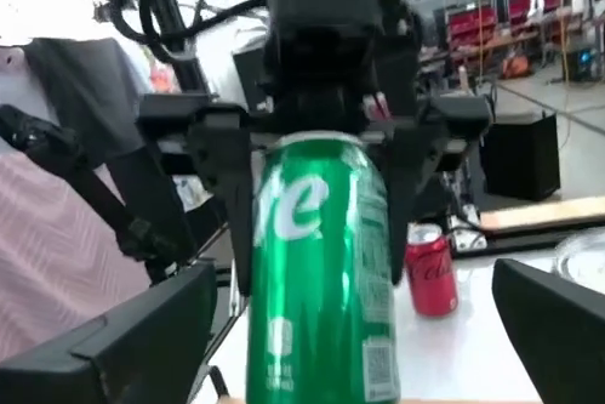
In a horizontally flipped copy of this photo, which side would the red cola can at [427, 255] be on compared with the green can at [321, 386], right or left?
Answer: left
Suppose the image were accidentally flipped horizontally. Would the red cola can at [427, 255] then show up to the left or right of the green can at [321, 386]?
Answer: left
If you ran a tape measure from the lens to each object, which of the red cola can at [427, 255] or the green can at [321, 386] would give the larger reading?
Answer: the red cola can
Would the green can at [321, 386] need a longer hook than the red cola can at [427, 255] to pull it in to the camera?
Answer: no
